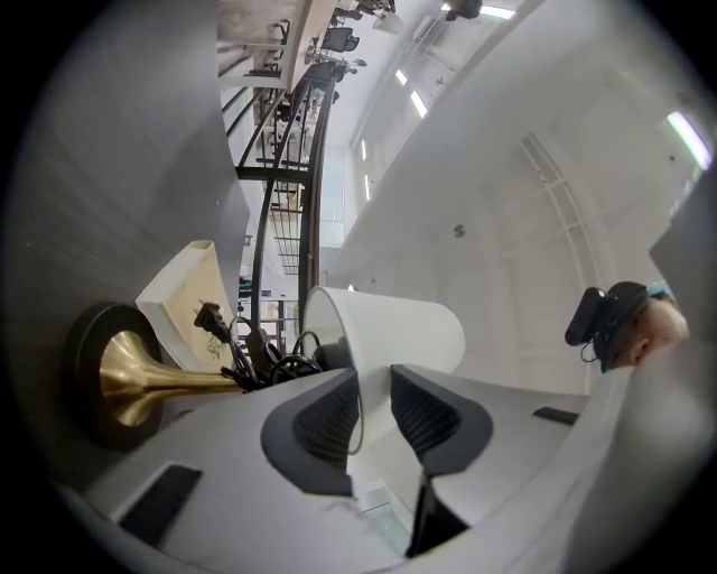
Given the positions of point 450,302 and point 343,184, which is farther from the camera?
point 343,184

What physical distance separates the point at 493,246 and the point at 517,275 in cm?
54.2

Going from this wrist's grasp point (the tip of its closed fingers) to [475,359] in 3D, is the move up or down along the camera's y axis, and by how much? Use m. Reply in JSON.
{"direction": "down", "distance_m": 1.139}

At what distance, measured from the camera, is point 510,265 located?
1.85m

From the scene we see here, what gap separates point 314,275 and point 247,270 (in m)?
6.46

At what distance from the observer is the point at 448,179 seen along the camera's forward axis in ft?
7.06

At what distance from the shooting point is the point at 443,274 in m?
3.00

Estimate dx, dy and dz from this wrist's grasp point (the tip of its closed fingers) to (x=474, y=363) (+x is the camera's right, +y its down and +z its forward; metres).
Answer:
(1.729, 1.222, 2.212)

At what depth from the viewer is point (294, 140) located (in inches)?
76.27

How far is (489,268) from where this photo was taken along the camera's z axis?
215.6cm

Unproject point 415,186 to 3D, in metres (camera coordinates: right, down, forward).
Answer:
(0.751, -1.540, 2.373)

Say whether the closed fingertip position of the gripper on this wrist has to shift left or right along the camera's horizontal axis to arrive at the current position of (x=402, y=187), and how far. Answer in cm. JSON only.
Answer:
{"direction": "right", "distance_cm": 55.6}

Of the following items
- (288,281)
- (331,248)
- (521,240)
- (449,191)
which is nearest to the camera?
(521,240)

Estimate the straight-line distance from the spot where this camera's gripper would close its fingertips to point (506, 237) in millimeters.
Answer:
2677

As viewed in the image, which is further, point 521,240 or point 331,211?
point 331,211

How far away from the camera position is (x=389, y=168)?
216.4 centimetres

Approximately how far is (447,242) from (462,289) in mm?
893

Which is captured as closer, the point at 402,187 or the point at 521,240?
the point at 521,240

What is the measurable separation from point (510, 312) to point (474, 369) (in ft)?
3.67

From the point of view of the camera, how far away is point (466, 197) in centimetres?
237.8

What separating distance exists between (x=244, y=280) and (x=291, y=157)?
16.171 feet

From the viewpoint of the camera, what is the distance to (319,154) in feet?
2.45

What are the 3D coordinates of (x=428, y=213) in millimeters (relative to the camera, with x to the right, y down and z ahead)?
(1140, -1327, 2895)

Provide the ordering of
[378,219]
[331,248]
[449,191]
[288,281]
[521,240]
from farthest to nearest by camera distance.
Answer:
[288,281]
[331,248]
[378,219]
[449,191]
[521,240]

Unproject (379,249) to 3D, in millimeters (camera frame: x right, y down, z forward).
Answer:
(317, -917, 4269)

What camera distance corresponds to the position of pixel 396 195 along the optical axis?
260.1cm

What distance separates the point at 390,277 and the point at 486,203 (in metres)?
2.90
